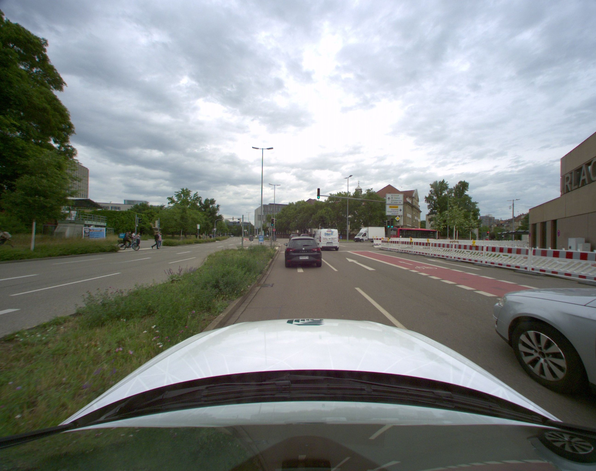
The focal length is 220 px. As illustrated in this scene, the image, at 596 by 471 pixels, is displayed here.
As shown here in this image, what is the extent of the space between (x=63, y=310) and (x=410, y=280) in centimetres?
878

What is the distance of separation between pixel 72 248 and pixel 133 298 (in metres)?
18.1

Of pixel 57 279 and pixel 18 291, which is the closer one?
pixel 18 291

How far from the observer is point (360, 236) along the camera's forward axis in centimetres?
4471

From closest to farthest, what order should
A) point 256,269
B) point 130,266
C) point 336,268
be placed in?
point 256,269 < point 336,268 < point 130,266

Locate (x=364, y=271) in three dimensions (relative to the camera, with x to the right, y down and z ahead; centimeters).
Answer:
(260, 153, 935)

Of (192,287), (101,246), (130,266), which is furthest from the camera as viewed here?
(101,246)

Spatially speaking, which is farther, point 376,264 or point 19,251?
point 19,251

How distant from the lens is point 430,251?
18536mm

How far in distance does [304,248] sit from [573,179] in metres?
20.3

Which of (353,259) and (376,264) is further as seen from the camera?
(353,259)

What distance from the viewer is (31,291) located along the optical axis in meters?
5.86

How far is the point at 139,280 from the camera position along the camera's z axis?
7094 millimetres

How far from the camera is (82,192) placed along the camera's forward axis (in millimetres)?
15055

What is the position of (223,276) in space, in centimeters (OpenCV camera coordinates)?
(-187, 100, 530)

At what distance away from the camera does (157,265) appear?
11104mm

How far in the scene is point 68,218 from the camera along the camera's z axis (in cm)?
1500

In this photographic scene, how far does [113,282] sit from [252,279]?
4.47 m

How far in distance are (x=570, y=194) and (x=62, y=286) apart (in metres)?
28.3

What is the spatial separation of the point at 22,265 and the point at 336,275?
16.3 m

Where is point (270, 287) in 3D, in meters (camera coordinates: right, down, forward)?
(-0.96, 1.59, 6.72)

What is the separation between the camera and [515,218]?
6006cm

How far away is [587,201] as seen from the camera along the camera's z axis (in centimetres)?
1388
